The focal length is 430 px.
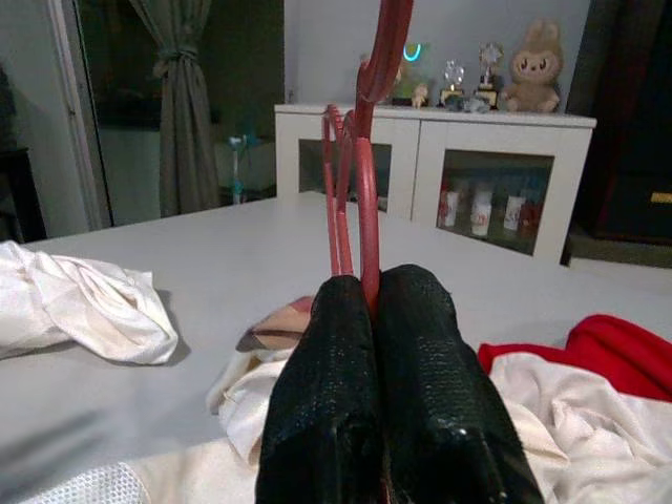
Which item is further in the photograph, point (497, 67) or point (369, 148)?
point (497, 67)

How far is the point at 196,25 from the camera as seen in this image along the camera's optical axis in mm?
1467

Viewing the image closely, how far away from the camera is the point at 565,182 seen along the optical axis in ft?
3.344

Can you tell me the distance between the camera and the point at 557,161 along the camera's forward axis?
1.006 m

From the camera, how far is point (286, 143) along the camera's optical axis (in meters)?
1.169

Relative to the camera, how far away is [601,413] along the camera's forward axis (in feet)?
0.915

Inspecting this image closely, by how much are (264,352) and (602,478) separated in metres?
0.211

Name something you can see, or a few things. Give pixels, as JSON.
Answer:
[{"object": "red hanger", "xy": [362, 189]}]

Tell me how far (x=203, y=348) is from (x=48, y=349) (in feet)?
0.472

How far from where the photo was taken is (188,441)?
30.7 centimetres

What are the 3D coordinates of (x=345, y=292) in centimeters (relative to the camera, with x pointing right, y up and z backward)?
(0.3, -0.9, -8.7)

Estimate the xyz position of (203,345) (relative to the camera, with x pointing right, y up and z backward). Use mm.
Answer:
(-127, -93, -418)

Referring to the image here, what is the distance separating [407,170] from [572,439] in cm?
91.5

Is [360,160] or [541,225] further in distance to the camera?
[541,225]

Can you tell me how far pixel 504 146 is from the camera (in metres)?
1.030

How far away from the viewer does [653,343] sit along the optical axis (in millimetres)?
356

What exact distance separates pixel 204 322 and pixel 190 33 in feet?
4.458

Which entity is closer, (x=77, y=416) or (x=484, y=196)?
(x=77, y=416)
